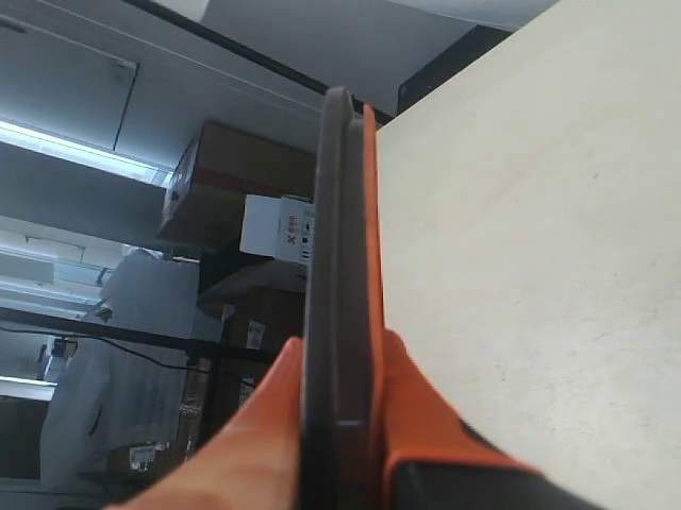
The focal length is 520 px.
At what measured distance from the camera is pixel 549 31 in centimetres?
58.6

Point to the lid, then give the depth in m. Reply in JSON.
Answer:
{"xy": [337, 266], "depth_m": 0.091}

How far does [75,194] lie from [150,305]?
77.9cm

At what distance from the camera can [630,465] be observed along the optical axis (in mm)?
380

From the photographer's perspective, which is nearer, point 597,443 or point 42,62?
point 597,443

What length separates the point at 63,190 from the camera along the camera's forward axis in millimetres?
2322

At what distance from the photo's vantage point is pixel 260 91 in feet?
5.742

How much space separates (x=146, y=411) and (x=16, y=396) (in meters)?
0.647

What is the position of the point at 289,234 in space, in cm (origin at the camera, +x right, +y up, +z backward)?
(-15.2, -0.6, -162.9)

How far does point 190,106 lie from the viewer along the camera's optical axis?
72.64 inches

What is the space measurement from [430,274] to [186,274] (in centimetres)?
151.5

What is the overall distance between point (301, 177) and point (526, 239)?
1471mm

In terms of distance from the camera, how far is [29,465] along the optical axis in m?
1.913

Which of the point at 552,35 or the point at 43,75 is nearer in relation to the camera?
the point at 552,35

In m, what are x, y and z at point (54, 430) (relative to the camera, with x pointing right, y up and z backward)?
(-0.914, -0.641, -1.705)

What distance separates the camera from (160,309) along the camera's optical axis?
1921 millimetres

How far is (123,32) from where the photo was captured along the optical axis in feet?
5.230

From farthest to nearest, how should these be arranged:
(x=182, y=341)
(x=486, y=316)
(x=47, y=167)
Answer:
(x=47, y=167)
(x=182, y=341)
(x=486, y=316)
